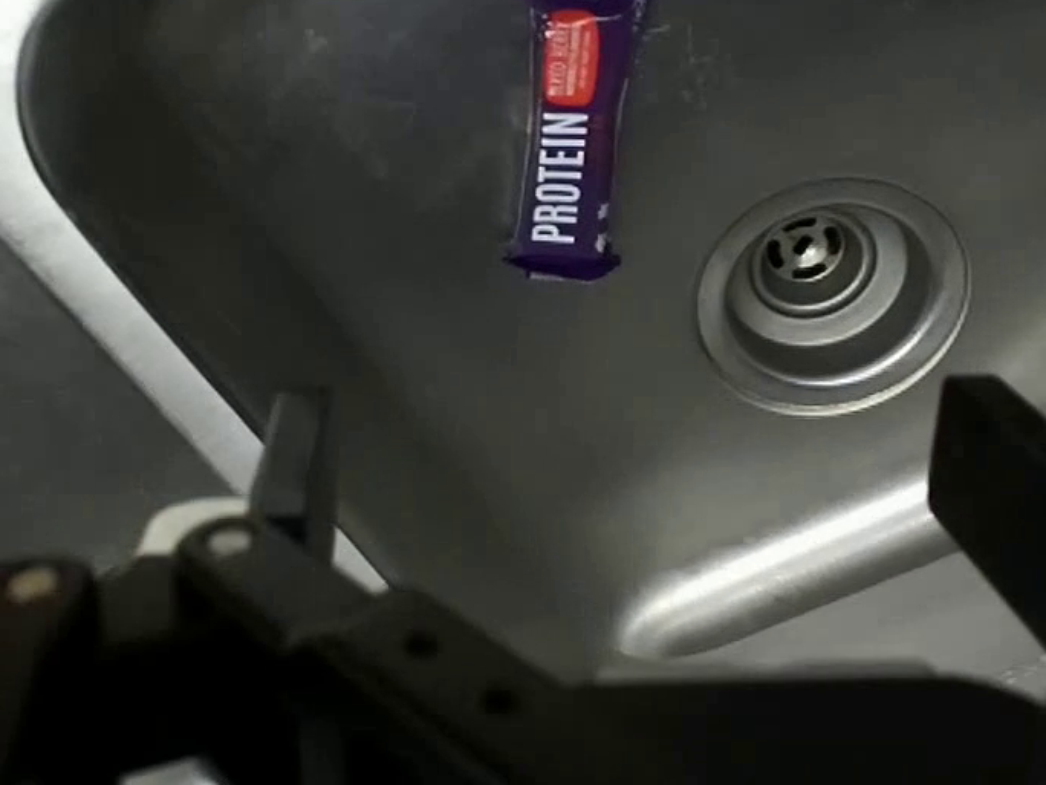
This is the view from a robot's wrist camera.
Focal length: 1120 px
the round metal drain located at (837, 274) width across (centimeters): 10.9
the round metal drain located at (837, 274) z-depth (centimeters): 46.7
